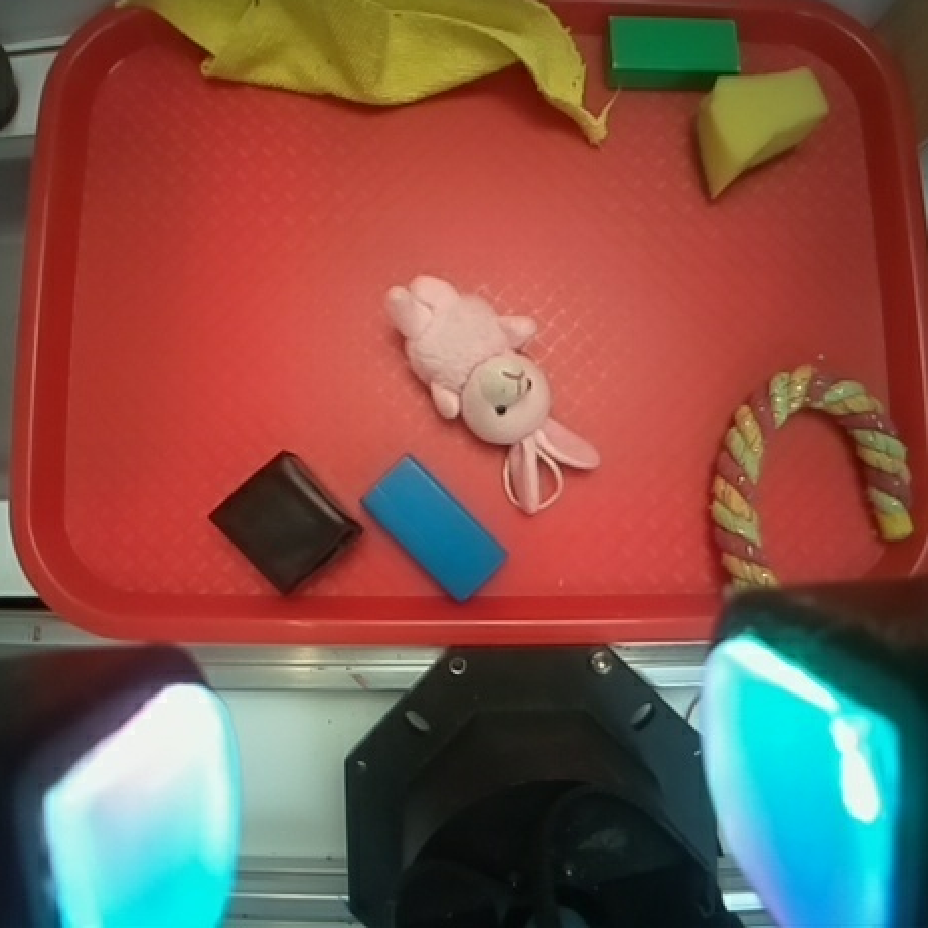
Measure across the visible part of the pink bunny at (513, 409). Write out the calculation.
True size ≈ 10.7 cm
Endpoints: (430, 276), (563, 487)
Size in pixels = √((563 - 430)² + (487 - 276)²) = 249 px
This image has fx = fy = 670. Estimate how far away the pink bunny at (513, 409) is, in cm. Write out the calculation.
Distance from the camera = focal length · true size / size in pixels = 670 · 10.7 / 249 = 28.8 cm
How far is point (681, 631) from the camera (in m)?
0.277
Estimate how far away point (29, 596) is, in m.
0.287
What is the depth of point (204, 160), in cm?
30.3
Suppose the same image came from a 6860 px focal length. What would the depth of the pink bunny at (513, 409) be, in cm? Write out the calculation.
Distance from the camera = focal length · true size / size in pixels = 6860 · 10.7 / 249 = 294.8 cm
